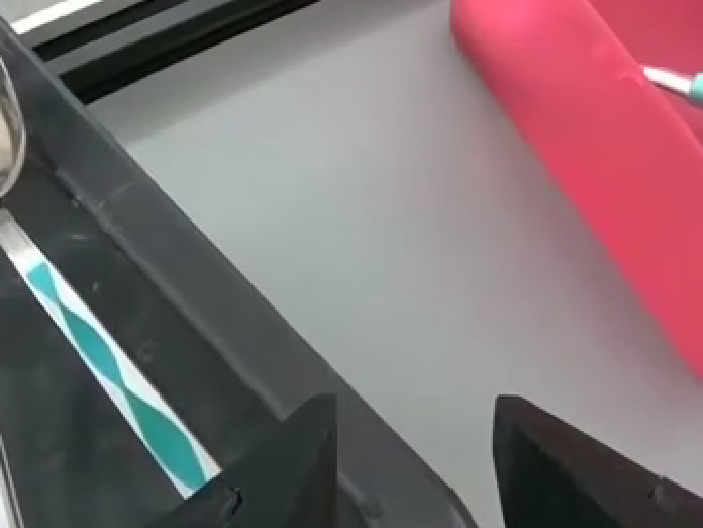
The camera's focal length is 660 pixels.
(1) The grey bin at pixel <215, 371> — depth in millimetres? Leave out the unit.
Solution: 192
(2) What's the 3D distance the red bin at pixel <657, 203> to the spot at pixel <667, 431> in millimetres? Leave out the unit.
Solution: 72
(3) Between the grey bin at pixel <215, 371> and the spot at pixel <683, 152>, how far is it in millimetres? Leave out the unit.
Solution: 138
